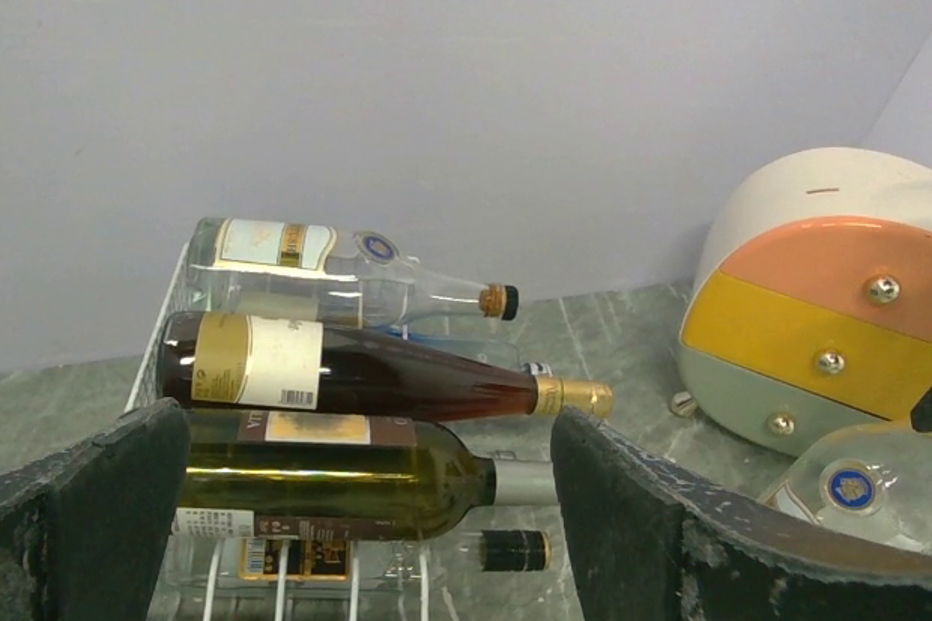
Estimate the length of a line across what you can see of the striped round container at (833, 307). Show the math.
Actual span ≈ 28.3 cm
Opposite edges: (758, 444), (902, 158)
Span in pixels = √((902 − 758)² + (444 − 158)²) = 320 px
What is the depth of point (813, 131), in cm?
74.7
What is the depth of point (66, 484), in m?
0.094
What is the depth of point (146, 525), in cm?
12.2
